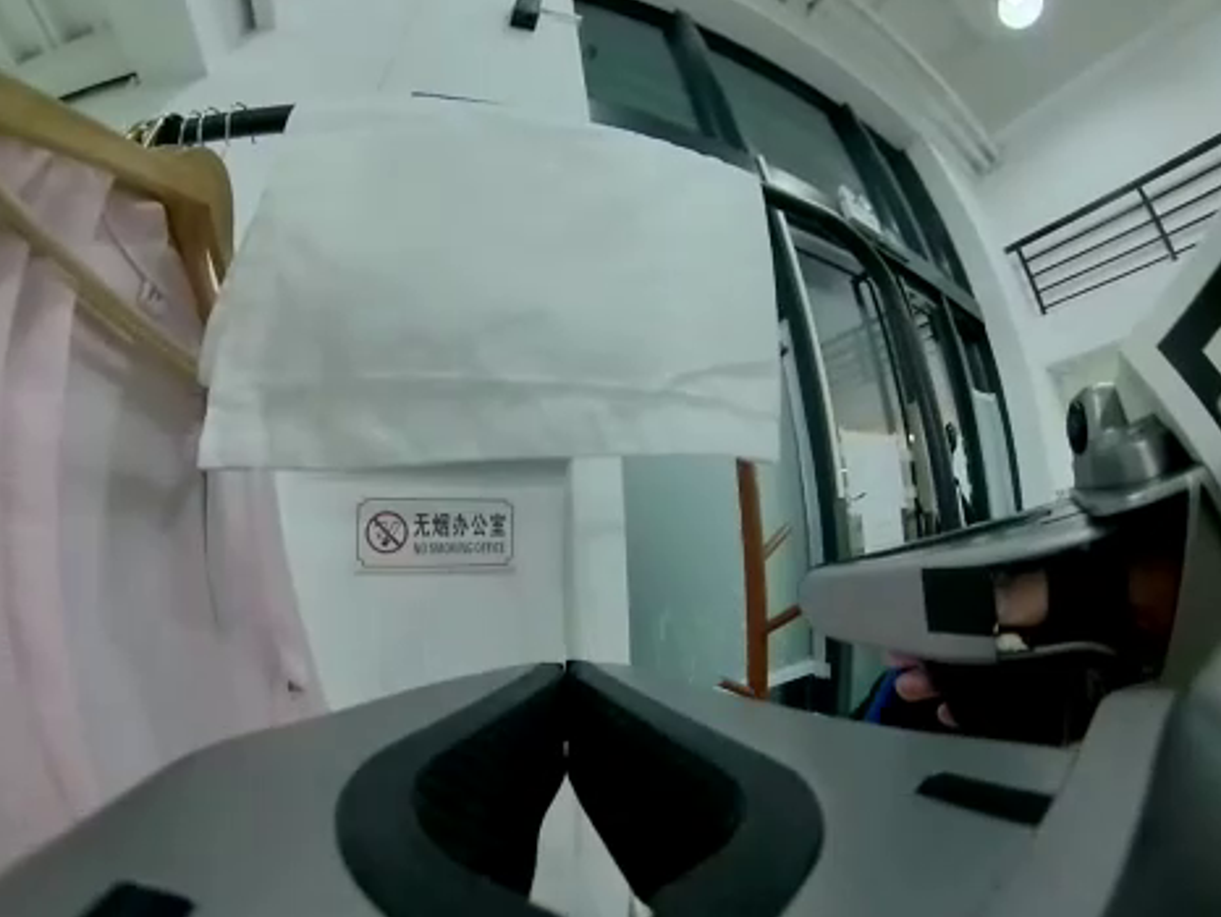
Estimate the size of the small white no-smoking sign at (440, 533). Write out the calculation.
Physical size ≈ 24.9 cm
Opposite edges: (358, 536), (515, 532)
Apparent size = √((515 - 358)² + (536 - 532)²) = 157 px
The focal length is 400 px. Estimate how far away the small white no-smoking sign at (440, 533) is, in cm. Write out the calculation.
Depth = focal length × physical size / apparent size = 400 × 24.9 / 157 = 63.4 cm
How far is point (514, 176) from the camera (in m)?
0.252
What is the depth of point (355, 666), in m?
0.538
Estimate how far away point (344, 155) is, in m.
0.226
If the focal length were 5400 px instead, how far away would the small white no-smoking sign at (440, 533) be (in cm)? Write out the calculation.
Depth = focal length × physical size / apparent size = 5400 × 24.9 / 157 = 856.4 cm
